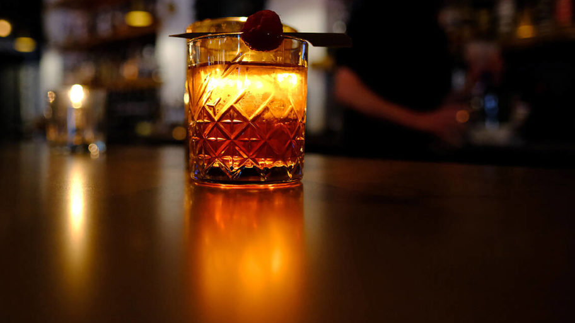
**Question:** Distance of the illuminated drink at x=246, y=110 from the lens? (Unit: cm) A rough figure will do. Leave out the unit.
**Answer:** 42

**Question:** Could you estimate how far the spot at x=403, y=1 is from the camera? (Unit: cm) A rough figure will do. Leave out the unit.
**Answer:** 98

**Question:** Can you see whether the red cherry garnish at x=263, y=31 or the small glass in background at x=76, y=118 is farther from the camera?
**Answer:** small glass in background

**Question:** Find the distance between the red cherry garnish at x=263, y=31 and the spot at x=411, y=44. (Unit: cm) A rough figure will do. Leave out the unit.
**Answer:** 64

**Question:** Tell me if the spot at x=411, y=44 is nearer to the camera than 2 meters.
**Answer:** Yes

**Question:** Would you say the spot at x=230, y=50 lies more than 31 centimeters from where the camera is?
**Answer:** Yes

